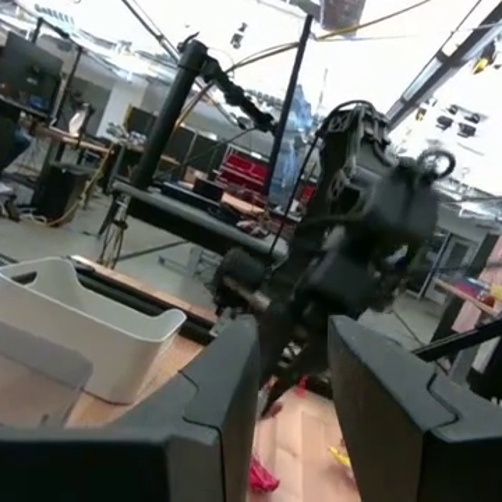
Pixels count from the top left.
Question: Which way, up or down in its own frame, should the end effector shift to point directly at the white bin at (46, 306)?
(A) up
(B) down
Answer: B

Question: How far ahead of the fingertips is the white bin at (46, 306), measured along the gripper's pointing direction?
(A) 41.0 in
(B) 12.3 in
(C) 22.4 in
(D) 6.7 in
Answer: B

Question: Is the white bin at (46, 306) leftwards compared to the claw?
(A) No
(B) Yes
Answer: B

